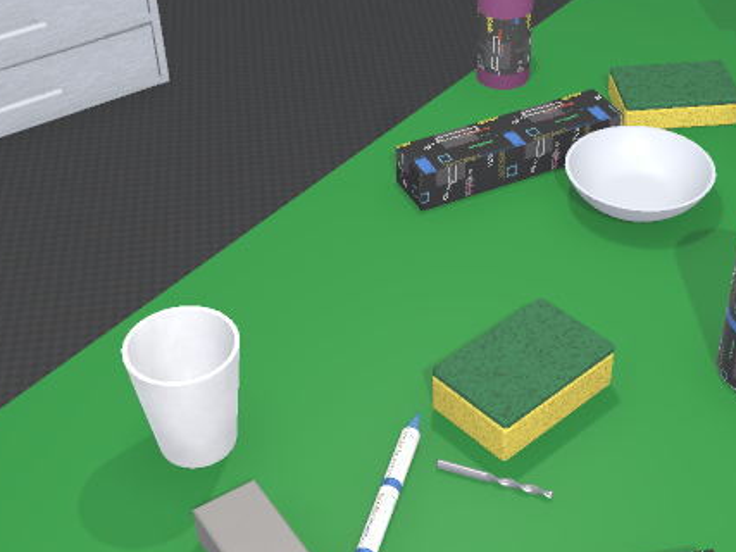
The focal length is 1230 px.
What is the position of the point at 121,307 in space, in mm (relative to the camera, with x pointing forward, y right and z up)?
(2130, -424, -55)

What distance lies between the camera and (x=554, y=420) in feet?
2.57

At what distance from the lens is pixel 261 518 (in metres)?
0.70

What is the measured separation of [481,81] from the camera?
1.11 m

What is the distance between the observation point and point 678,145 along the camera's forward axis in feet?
3.23

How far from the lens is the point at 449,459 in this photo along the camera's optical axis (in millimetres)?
771

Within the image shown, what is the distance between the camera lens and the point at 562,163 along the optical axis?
100.7 cm

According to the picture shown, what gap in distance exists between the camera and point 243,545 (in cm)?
68.9

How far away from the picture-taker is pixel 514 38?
1075 mm

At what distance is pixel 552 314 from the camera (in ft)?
2.68
